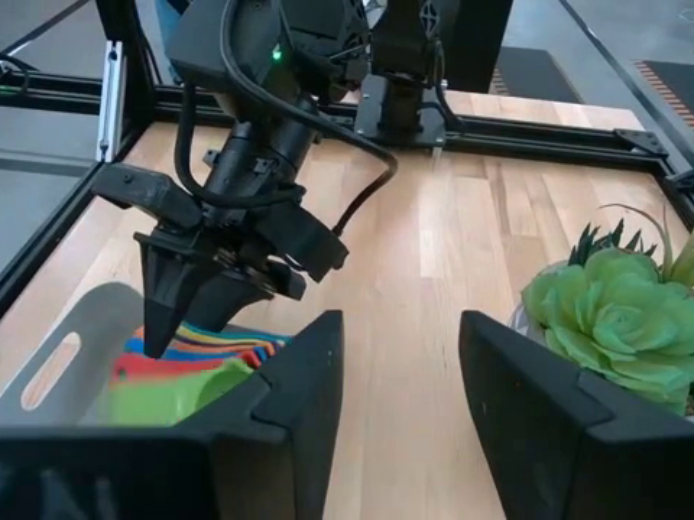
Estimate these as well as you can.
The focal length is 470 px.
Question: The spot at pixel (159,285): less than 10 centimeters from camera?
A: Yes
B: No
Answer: B

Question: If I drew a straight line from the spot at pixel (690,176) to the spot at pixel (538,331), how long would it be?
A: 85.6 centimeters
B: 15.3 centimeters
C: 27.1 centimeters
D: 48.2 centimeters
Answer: D

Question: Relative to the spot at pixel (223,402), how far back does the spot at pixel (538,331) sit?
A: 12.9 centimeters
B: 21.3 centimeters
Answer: B

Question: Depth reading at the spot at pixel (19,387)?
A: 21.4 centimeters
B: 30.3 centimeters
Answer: B

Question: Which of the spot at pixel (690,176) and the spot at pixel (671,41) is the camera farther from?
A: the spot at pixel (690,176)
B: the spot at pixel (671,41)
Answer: B

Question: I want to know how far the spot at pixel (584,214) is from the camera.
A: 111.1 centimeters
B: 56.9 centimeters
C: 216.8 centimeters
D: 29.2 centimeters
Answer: B

